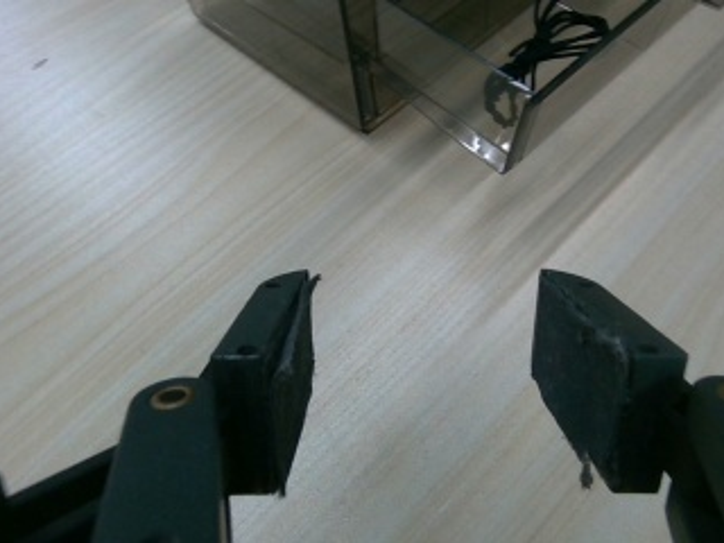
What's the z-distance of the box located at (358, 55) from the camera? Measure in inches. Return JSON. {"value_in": 7.0}
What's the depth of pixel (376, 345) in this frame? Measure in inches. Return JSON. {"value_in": 6.5}
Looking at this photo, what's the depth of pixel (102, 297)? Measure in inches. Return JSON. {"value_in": 7.4}
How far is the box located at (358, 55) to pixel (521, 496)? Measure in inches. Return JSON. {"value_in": 6.1}
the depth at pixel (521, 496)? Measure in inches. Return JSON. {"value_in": 5.5}
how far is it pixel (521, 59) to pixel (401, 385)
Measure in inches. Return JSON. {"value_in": 6.3}
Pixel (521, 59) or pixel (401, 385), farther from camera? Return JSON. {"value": "pixel (521, 59)"}
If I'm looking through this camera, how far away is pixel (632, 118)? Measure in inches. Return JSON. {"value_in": 7.8}
